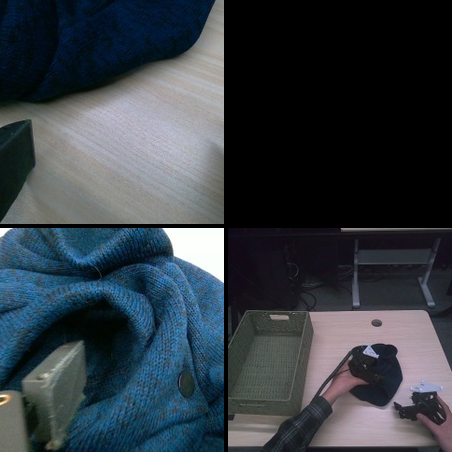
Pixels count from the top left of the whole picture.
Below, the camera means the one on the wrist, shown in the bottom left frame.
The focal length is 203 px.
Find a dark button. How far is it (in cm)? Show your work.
Position in the image: (186, 383)
Edges: (183, 371), (189, 396)
Size in the image = √((189 - 183)² + (396 - 371)²) = 26 px
True size ≈ 1.2 cm
Depth = focal length · true size / size in the image = 203 · 1.2 / 26 = 9.4 cm
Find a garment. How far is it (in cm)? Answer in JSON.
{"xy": [130, 312], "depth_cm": 9.0}
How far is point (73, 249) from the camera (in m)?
0.12
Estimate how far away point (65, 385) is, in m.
0.08
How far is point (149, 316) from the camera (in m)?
0.09
